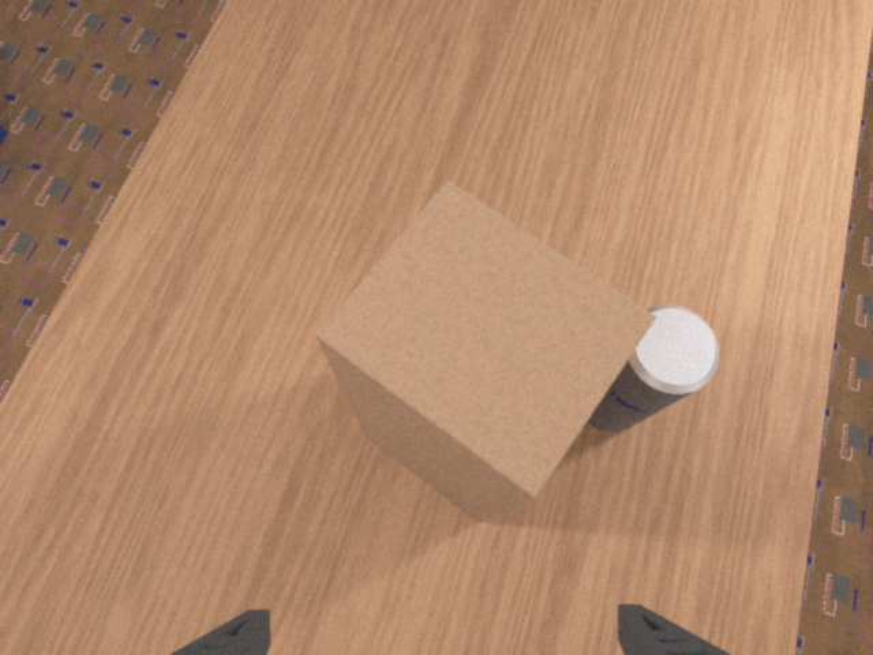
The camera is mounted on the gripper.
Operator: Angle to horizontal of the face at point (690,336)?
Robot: Roughly 0°
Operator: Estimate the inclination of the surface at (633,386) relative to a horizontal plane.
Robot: Roughly 90°
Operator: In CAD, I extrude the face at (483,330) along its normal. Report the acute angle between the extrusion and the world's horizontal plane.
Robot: Roughly 90°
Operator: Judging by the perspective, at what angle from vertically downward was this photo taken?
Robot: Roughly 19°
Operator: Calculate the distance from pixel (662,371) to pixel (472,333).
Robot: Roughly 15.6 cm
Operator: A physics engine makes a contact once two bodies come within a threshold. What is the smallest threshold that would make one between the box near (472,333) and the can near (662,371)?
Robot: Roughly 2.8 cm
